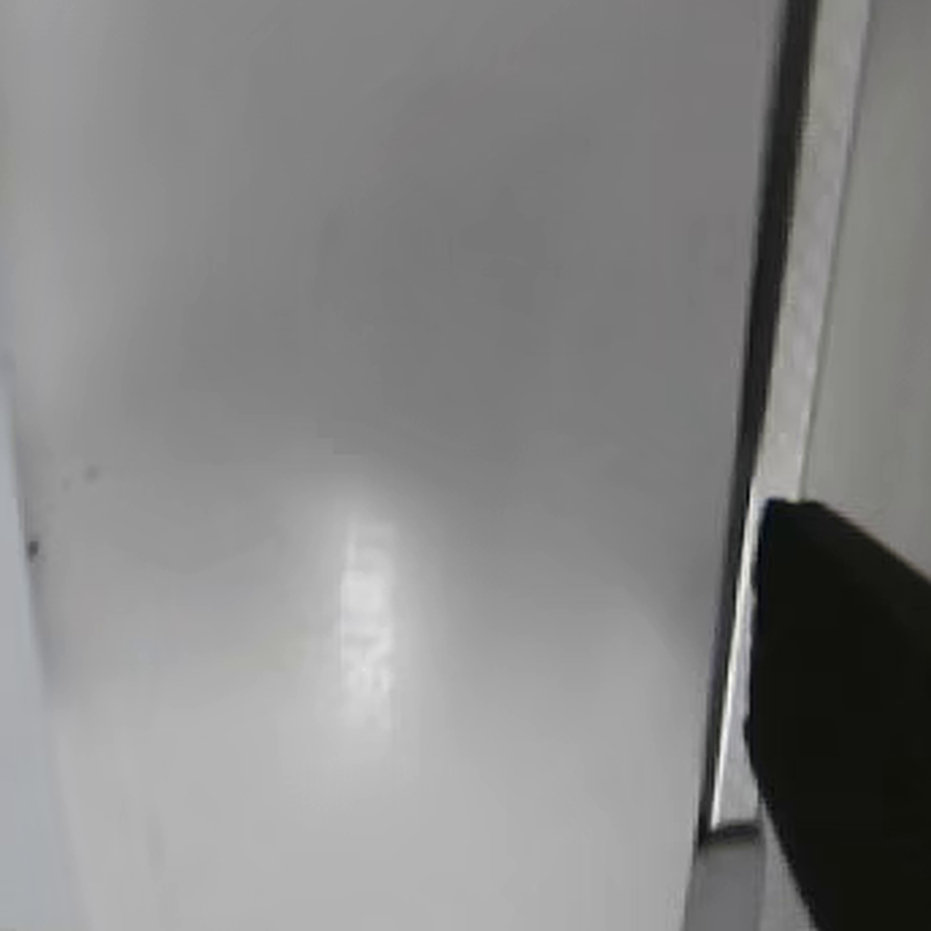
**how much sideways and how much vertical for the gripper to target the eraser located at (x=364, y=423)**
0.1cm to the right, 2.0cm up

